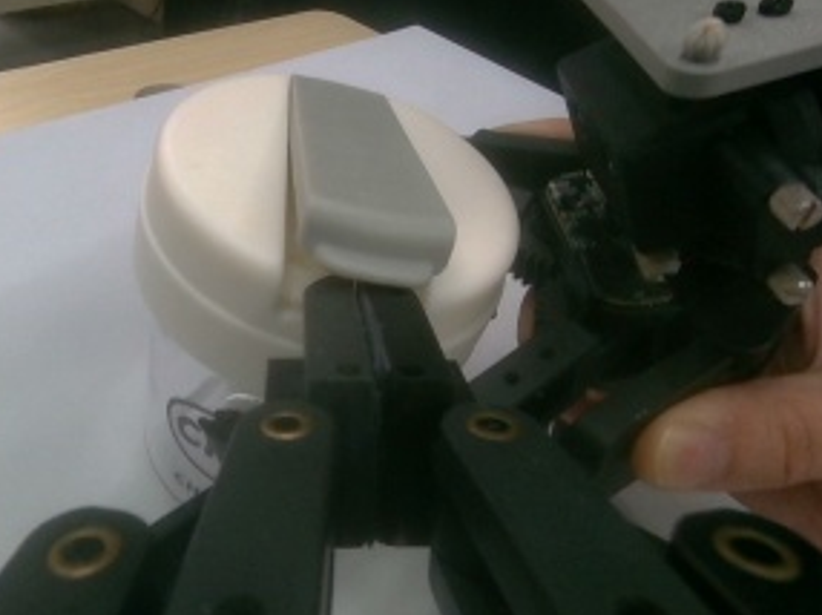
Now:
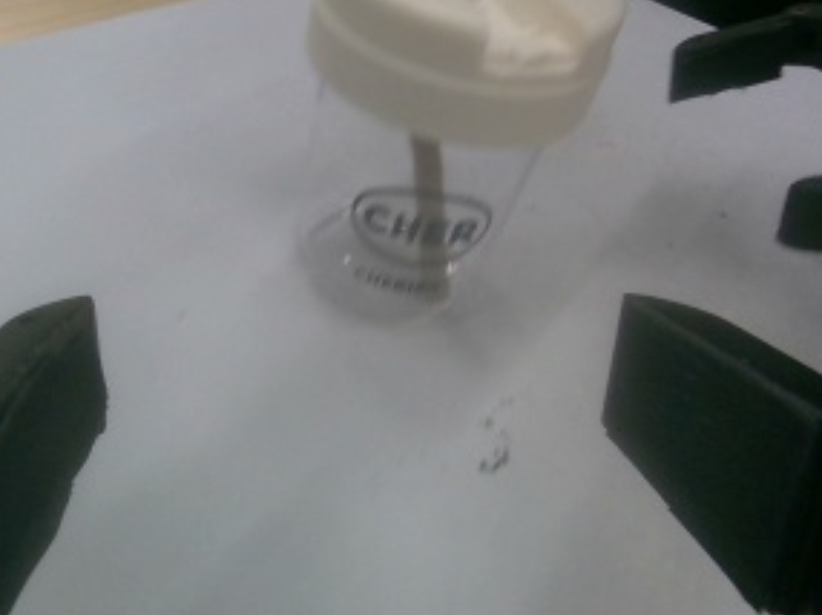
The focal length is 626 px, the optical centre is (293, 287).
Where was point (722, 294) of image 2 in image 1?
hidden
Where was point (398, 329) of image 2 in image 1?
hidden
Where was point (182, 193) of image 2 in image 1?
[35, 362]
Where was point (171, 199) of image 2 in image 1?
[19, 370]
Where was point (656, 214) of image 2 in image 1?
hidden
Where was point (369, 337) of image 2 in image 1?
hidden
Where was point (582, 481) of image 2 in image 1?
out of view
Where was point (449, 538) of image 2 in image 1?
out of view
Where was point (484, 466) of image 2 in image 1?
out of view
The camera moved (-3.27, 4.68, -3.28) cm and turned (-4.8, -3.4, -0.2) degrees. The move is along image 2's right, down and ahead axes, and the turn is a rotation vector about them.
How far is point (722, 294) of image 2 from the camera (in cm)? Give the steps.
Same point in image 1: hidden, so can't triangulate
Depth by eye ≈ 26.2 cm
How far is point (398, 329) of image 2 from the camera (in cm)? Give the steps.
Same point in image 1: hidden, so can't triangulate
Depth by eye ≈ 22.9 cm
